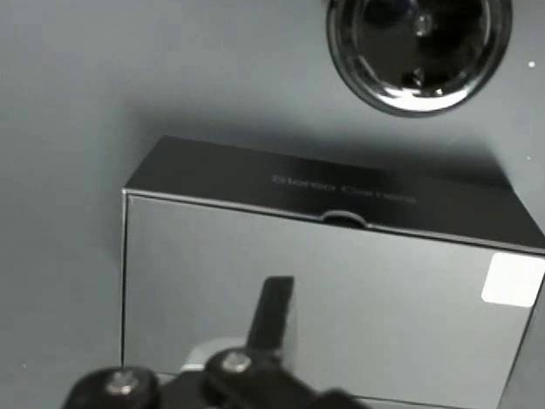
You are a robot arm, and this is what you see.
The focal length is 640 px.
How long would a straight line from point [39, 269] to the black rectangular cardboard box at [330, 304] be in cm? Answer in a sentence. The distance separating point [39, 269] and the black rectangular cardboard box at [330, 304] is roughly 19.0 centimetres.
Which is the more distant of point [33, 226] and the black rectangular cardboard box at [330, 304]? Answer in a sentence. Of point [33, 226] and the black rectangular cardboard box at [330, 304], the camera is farther from point [33, 226].
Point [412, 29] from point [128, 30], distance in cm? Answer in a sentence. The actual distance between point [412, 29] and point [128, 30] is close to 17.2 centimetres.
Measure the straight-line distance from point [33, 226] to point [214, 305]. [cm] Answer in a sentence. The real-world distance between point [33, 226] and point [214, 305] is approximately 13.9 centimetres.
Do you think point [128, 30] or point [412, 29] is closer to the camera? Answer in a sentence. Measured from the camera, the closer of point [128, 30] and point [412, 29] is point [412, 29].
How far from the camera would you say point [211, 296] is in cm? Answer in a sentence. The scene depth at point [211, 296] is 30.5 centimetres.
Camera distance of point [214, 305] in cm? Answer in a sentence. The camera is separated from point [214, 305] by 30.7 centimetres.
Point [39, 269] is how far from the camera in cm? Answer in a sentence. The distance from the camera to point [39, 269] is 39.8 centimetres.
